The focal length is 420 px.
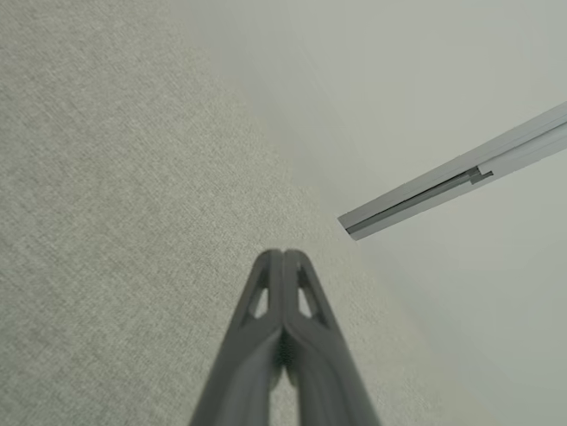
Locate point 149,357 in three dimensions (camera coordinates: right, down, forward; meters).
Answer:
(-0.058, 0.063, 0.183)

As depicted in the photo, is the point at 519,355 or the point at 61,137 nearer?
the point at 61,137

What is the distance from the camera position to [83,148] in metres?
0.21

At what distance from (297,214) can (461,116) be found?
0.42 m

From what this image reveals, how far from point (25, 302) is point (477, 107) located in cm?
64.6

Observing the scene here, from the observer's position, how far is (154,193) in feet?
0.76

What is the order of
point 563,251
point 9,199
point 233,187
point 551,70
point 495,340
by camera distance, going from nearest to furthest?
point 9,199
point 233,187
point 551,70
point 563,251
point 495,340

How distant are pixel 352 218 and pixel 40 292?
64.8 cm

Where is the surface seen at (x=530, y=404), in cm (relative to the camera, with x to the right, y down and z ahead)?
(53.6, 41.6, 87.6)

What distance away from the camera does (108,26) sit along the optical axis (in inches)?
10.71

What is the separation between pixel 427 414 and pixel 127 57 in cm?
37.8

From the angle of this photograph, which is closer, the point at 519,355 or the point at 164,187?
the point at 164,187

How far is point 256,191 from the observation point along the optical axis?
319mm

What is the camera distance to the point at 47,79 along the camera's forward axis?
0.21m

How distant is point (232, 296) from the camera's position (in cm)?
24.0

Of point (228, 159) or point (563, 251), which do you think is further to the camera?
point (563, 251)

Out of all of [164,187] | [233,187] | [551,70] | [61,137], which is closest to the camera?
[61,137]

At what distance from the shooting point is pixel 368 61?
63.8 centimetres

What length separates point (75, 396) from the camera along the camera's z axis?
152 mm

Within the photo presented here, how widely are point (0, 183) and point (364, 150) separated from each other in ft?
1.96

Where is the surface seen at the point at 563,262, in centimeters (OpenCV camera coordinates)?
(48.9, 8.5, 71.6)

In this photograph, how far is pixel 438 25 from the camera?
1.954 ft
